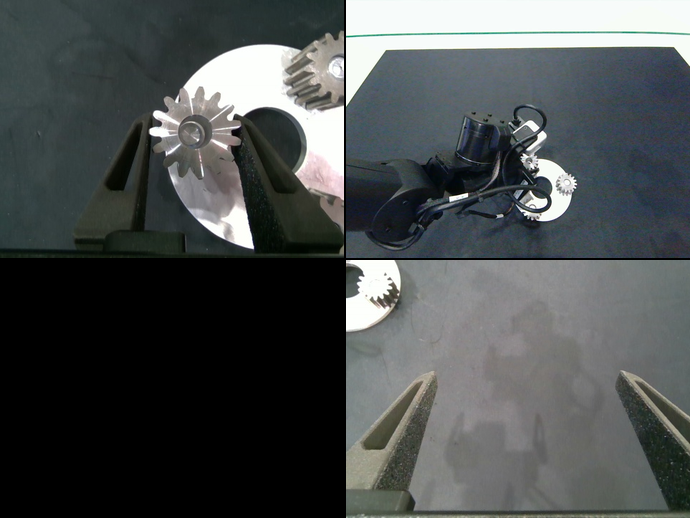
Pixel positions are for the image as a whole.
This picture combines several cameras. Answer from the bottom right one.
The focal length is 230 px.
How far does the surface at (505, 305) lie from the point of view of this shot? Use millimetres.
Roughly 333 mm.
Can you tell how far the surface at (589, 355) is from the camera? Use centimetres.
The camera is 34.2 cm from the surface at (589, 355).
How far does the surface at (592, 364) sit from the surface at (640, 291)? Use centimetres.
Approximately 14.4 cm.
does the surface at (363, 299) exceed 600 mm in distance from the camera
nope
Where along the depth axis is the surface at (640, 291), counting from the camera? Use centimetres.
Close to 36.6 cm.
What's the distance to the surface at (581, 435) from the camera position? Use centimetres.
Roughly 32.6 cm from the viewpoint.
